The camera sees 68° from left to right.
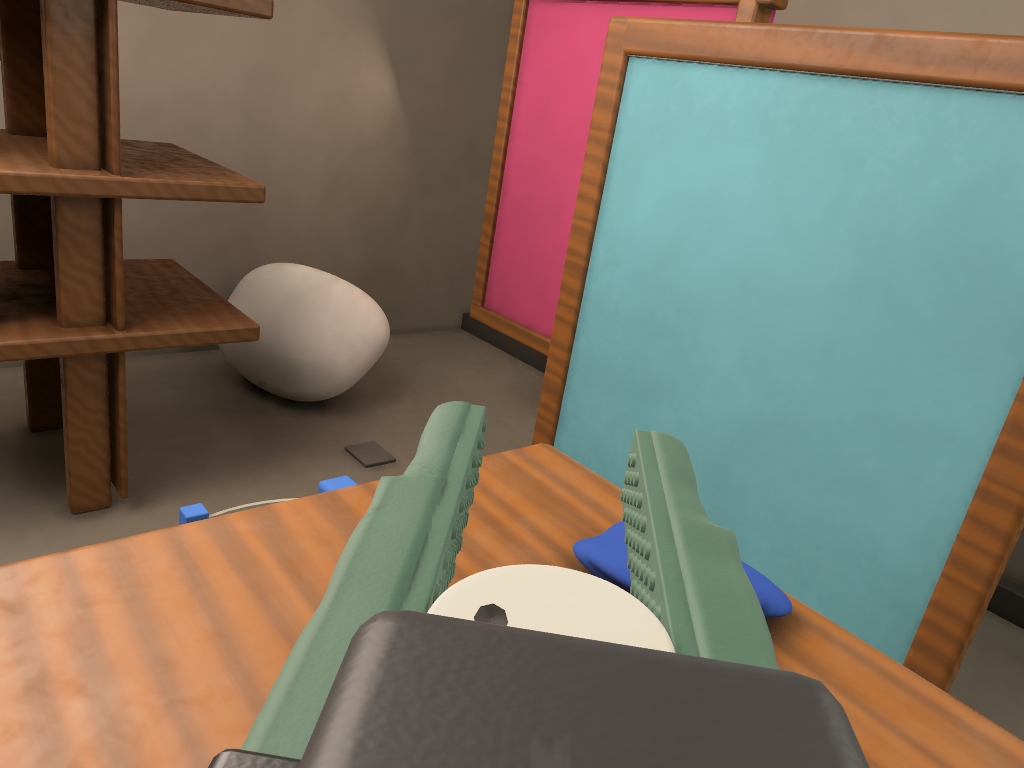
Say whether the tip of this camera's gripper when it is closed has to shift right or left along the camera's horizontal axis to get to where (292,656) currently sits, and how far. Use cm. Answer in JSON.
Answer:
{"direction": "left", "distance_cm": 3.5}

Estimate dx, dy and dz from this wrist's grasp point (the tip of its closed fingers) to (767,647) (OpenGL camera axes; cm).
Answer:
(2.4, -2.0, 6.7)

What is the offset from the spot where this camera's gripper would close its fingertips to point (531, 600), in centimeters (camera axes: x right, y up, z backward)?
(-0.7, -1.4, 6.8)

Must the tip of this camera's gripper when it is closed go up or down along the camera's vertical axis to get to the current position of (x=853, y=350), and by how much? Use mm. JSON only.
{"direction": "up", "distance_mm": 84}

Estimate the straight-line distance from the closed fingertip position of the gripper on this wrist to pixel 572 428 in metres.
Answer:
2.07

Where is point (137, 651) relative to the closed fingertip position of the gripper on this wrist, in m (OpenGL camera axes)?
(-0.299, -0.192, -0.421)

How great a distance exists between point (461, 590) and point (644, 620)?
0.02m

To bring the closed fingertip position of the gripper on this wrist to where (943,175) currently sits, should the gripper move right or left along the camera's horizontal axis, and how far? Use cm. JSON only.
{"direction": "right", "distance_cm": 78.6}

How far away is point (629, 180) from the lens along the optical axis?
6.438 feet

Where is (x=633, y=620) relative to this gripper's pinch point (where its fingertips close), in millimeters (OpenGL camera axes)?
(6, -16, 69)

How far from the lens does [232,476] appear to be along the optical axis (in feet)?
7.73

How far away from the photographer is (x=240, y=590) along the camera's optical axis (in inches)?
26.56

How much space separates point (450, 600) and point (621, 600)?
23 mm

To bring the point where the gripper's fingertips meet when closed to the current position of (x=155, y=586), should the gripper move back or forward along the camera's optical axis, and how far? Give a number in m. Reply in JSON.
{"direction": "forward", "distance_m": 0.494}

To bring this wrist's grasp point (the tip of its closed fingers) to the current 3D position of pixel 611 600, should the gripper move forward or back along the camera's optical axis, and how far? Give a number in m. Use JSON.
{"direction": "back", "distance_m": 0.066}

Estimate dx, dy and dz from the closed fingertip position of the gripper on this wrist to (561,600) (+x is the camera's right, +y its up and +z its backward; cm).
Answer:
(-0.3, -1.4, 6.7)

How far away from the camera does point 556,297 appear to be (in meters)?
2.61

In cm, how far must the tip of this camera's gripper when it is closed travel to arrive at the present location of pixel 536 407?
311.3

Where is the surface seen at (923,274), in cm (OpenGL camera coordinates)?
(78.4, 20.9, -145.2)
